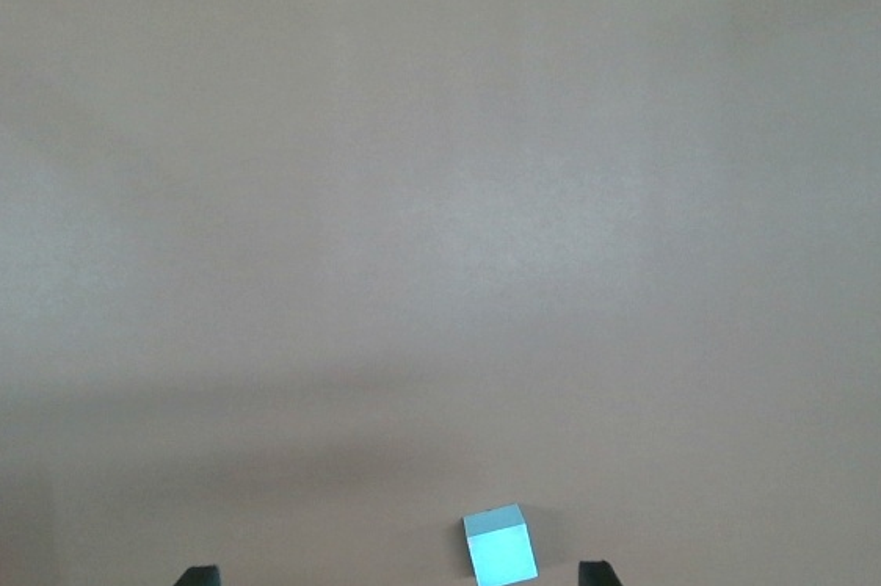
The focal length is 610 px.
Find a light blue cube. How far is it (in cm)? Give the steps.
Location: (499, 544)
Edge pixels: (491, 510), (509, 583)
Apparent size = sqrt((509 - 491)**2 + (583 - 510)**2) = 75 px
Physical size ~ 7.6 cm
Depth = focal length * physical size / apparent size = 610 * 7.6 / 75 = 61.8 cm
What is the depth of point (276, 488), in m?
0.661
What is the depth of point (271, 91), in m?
0.615
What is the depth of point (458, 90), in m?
0.619
